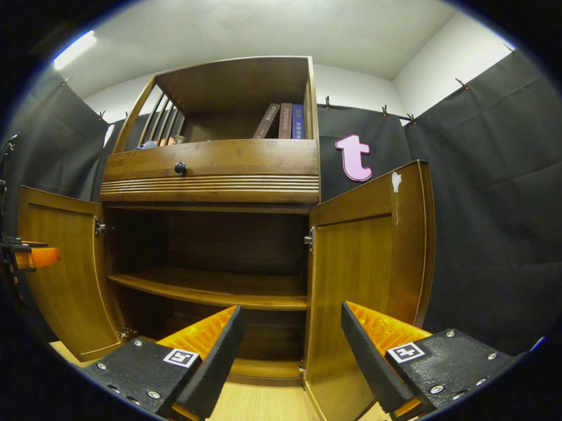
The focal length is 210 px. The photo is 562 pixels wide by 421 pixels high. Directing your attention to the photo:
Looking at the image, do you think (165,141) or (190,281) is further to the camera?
(165,141)

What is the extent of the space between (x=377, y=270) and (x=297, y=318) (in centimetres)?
79.4

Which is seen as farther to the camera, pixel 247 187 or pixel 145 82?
pixel 145 82

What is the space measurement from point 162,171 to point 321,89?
2.206 metres

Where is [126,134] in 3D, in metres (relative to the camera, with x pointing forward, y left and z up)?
(0.482, 0.509, 0.280)

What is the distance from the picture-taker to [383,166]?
1053 millimetres

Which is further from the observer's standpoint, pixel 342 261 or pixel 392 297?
pixel 342 261

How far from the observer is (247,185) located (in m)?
0.411

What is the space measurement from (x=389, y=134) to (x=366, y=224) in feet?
4.113

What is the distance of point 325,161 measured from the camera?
41.22 inches

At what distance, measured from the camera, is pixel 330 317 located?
0.269 meters

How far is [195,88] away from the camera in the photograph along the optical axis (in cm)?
66.9

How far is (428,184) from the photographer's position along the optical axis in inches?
4.26

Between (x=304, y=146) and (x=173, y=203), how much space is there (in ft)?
1.078

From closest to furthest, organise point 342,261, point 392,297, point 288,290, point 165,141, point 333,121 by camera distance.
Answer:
point 392,297 < point 342,261 < point 288,290 < point 165,141 < point 333,121

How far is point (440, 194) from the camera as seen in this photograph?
34.15 inches

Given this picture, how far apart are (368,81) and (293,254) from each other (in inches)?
103.88

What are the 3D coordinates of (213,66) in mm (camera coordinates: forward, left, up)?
(546, 257, 608)

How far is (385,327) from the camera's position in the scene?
92mm

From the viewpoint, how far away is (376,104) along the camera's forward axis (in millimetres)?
1877

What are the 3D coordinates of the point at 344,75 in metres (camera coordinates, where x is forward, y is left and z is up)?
(1.978, -0.788, 1.976)

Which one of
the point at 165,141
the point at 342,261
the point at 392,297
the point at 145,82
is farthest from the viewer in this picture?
the point at 145,82

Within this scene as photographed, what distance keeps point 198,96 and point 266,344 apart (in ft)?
3.983
